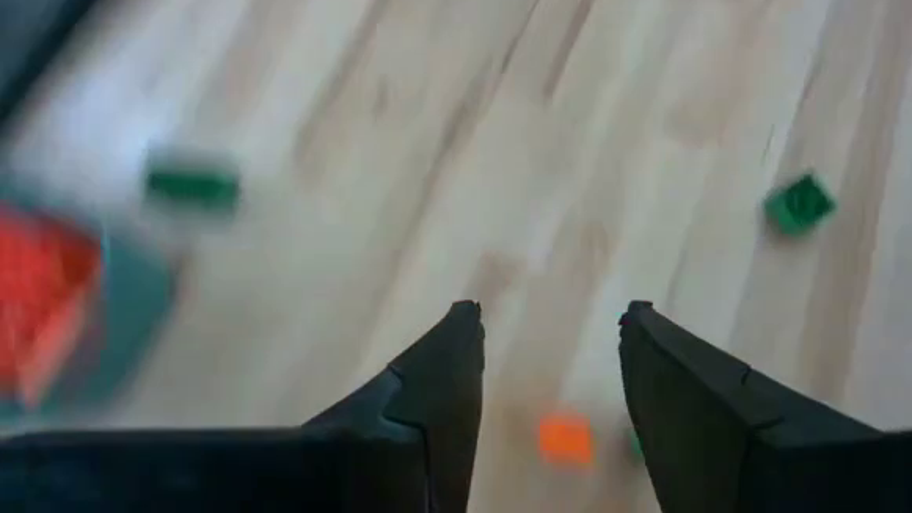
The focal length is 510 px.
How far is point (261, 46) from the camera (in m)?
0.427
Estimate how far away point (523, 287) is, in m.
0.359
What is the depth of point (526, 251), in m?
0.366
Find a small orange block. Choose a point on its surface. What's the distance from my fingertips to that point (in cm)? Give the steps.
Where the fingertips would meet: at (553, 324), depth: about 11.0 cm
Small orange block: at (561, 438), depth: about 32.0 cm
Forward = object depth - fingertip depth = 32.0 - 11.0 = 21.0 cm
Right of the fingertips: about 2.4 cm
Down from the fingertips: about 10.9 cm
Distance = sqrt(forward^2 + right^2 + down^2) = sqrt(21.0^2 + 2.4^2 + 10.9^2) = 23.8 cm
